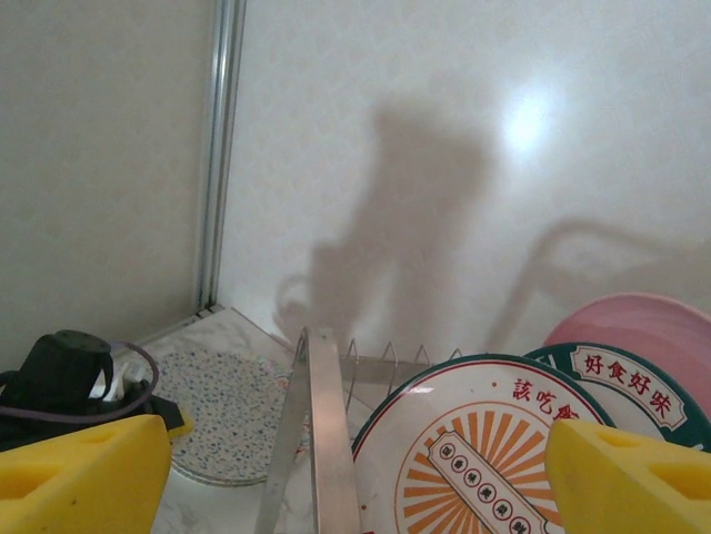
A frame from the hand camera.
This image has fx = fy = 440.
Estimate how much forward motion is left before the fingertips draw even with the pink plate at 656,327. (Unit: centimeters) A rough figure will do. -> 16 cm.
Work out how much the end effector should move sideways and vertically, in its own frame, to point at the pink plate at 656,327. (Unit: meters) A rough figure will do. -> Right: 0.19 m and down: 0.07 m.
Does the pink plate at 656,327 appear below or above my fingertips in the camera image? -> Above.
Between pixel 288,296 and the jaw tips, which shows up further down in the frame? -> The jaw tips.
